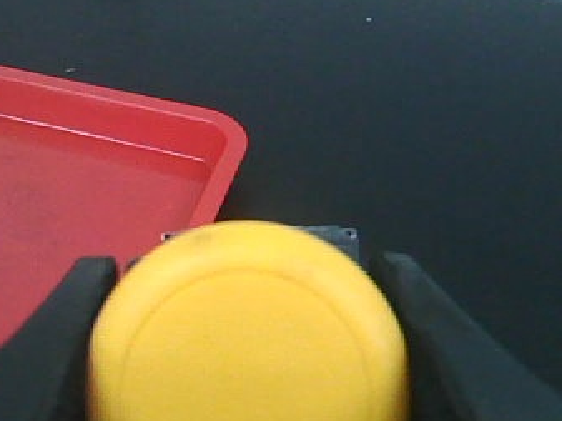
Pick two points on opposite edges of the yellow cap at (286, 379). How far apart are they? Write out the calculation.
Real size ≈ 3.4 cm
Opposite edges: (90, 379), (406, 379)
Size in the image = 406 − 90 = 316 px
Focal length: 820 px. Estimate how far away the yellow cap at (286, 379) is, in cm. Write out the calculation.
Depth = focal length × real size / size in the image = 820 × 3.4 / 316 = 8.8 cm
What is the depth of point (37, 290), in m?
0.478
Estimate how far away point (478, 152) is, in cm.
61.4
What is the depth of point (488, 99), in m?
0.673
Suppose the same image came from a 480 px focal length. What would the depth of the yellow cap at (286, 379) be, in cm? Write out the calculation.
Depth = focal length × real size / size in the image = 480 × 3.4 / 316 = 5.2 cm
